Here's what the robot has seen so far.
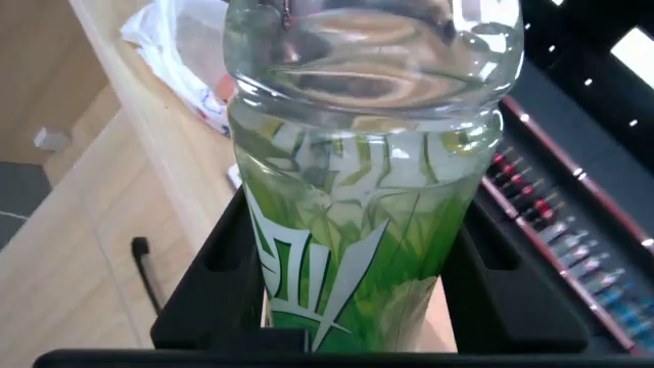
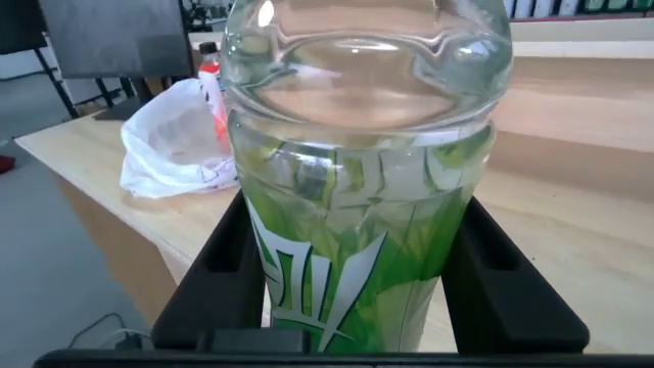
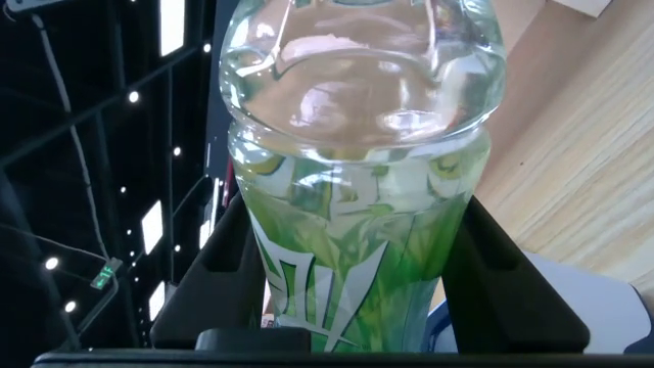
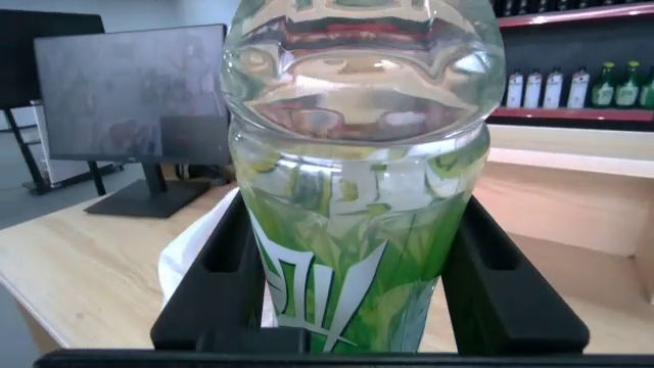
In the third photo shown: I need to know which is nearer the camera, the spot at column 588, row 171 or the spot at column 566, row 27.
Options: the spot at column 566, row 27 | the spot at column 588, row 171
the spot at column 588, row 171
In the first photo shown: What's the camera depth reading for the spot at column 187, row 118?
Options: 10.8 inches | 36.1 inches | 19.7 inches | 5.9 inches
19.7 inches
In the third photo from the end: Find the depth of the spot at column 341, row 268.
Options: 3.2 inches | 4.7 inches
3.2 inches
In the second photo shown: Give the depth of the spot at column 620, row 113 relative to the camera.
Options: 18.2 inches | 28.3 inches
18.2 inches
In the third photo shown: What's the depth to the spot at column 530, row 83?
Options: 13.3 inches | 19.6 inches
13.3 inches
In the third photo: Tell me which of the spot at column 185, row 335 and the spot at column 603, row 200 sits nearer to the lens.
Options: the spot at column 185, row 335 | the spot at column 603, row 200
the spot at column 185, row 335
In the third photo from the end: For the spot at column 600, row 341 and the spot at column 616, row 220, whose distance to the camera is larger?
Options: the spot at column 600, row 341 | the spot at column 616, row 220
the spot at column 616, row 220
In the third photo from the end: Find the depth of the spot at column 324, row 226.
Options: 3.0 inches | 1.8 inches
3.0 inches
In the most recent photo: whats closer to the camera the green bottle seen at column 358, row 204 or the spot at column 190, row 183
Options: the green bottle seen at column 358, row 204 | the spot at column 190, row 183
the green bottle seen at column 358, row 204
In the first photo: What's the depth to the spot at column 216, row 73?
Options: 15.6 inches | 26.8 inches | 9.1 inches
26.8 inches
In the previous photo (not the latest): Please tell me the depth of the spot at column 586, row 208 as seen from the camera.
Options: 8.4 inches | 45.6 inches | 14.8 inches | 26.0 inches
8.4 inches
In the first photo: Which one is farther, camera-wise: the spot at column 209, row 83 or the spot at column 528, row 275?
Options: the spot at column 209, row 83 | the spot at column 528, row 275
the spot at column 209, row 83
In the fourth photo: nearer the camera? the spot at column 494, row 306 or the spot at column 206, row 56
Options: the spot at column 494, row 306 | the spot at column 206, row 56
the spot at column 494, row 306
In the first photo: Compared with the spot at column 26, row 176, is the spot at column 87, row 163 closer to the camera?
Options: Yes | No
Yes
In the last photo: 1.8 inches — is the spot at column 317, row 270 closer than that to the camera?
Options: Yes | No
No
